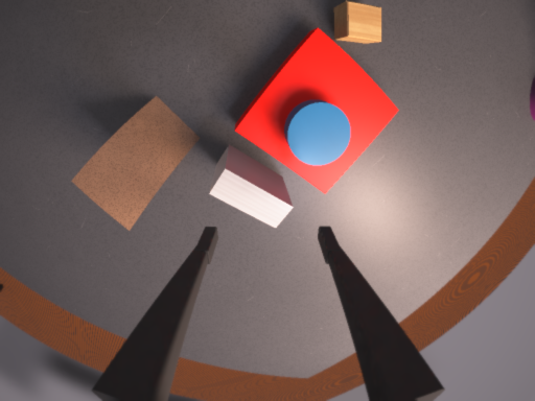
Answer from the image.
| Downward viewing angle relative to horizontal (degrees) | 59° |
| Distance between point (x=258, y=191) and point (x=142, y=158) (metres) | 0.093 metres |
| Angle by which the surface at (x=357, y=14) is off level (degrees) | 0° |
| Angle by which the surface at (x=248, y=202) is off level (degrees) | 0° |
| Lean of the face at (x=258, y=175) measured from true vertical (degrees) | 0° |
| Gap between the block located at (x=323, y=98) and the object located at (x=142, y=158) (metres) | 0.034 metres |
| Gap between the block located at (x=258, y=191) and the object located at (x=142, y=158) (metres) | 0.026 metres |
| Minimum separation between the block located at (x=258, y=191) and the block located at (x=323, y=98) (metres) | 0.016 metres |
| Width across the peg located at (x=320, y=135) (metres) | 0.051 metres |
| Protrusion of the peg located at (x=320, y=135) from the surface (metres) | 0.016 metres |
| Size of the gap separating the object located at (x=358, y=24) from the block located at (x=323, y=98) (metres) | 0.008 metres |
